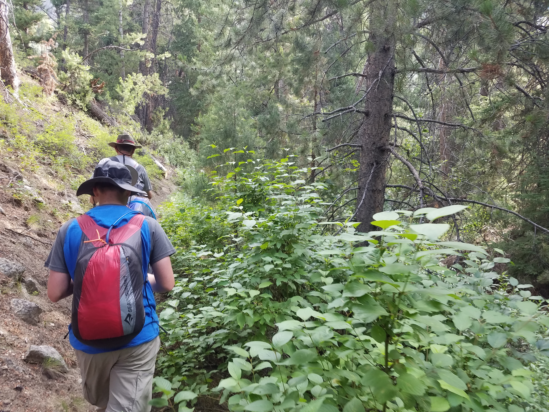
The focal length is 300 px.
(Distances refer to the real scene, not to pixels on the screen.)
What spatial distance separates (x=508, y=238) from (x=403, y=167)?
2.22 metres

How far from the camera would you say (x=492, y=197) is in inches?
204

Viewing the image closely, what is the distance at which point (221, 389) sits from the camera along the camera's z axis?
1.36 m

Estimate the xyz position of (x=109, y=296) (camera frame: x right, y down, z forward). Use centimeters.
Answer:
(-82, 45, 148)

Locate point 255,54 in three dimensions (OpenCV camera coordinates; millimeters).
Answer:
(-326, -2555, 5031)

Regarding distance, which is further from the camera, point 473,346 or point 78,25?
point 78,25

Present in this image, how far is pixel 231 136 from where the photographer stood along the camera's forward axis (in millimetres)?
7535

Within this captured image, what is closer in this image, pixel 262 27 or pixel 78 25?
pixel 262 27

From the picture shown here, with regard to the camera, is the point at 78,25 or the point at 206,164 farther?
the point at 78,25

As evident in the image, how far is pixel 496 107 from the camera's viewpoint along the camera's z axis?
3.61 meters

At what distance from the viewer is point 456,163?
442 centimetres

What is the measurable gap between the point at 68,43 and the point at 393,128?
21.8m

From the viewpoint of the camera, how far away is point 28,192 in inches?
194

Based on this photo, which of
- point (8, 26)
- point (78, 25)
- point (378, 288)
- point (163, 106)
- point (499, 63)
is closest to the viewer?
point (378, 288)

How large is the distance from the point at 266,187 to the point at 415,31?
2.23 metres

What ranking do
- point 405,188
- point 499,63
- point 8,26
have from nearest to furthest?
point 499,63, point 405,188, point 8,26

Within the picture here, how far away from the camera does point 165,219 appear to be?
6848 mm

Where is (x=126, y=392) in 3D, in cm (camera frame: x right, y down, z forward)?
(-84, 106, 170)

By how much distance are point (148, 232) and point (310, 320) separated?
119 cm

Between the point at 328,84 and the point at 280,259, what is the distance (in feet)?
12.4

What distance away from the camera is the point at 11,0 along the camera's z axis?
7031 mm

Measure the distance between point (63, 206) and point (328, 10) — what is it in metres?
5.60

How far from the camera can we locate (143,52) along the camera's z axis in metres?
17.0
